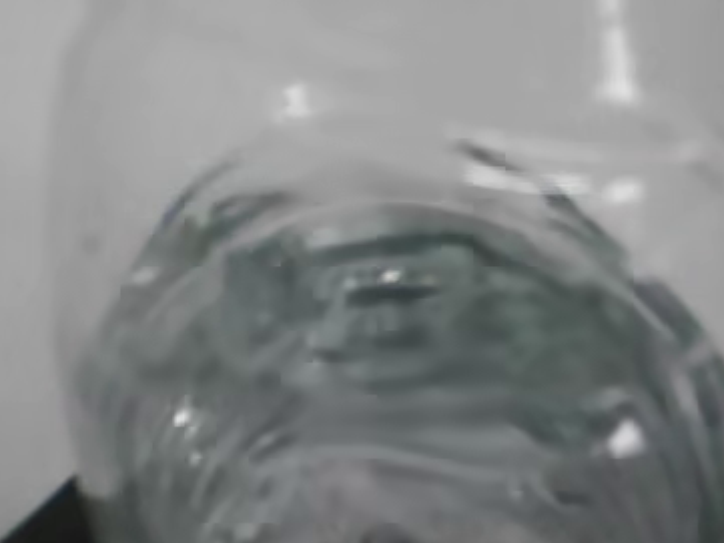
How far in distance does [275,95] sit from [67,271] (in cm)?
10.4

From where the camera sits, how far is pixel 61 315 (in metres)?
0.231

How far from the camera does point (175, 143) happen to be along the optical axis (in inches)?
11.55

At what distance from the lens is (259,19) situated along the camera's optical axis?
13.94 inches

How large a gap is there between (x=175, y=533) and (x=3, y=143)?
203mm

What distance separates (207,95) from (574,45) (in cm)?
13.5

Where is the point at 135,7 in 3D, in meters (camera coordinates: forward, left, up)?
(0.357, 0.083, 0.097)

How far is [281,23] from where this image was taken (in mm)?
353

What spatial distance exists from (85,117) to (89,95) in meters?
0.013

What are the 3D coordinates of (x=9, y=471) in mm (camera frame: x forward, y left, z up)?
(193, 67, -38)

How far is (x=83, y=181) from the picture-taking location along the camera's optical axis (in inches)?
10.85

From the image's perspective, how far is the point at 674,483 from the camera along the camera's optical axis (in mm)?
100

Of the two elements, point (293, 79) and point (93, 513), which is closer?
point (93, 513)

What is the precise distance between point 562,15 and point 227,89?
0.135 meters

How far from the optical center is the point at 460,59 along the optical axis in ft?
1.122

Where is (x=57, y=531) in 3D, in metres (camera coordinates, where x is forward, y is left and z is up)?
(0.094, 0.028, -0.024)

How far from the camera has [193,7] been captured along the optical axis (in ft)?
1.171

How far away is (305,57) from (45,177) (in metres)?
0.104

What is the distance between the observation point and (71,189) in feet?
0.895
